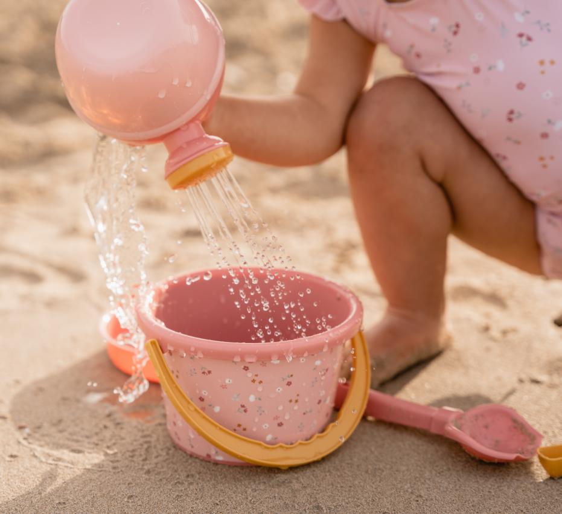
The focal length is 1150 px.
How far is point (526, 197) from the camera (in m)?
1.02
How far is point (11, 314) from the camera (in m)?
1.12
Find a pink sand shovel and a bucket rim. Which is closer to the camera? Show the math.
Pink sand shovel: at (460, 426), depth ~ 90.8 cm
Bucket rim: at (253, 348), depth ~ 82.4 cm
Compare the depths: 82.4 < 90.8
Closer: bucket rim
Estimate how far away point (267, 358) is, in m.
0.83
